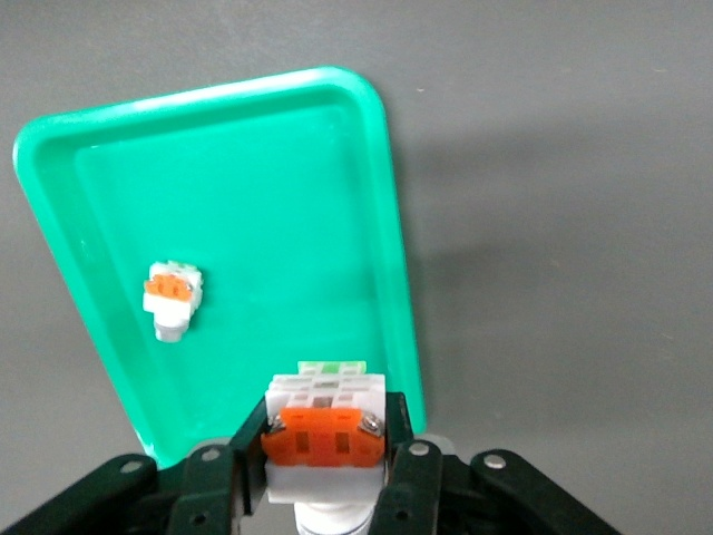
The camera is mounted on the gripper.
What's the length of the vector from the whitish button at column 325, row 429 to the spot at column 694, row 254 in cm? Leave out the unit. 36.9
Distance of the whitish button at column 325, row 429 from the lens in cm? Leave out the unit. 12.4
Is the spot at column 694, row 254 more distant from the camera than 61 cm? No.
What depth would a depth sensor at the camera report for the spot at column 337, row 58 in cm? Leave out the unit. 30.1
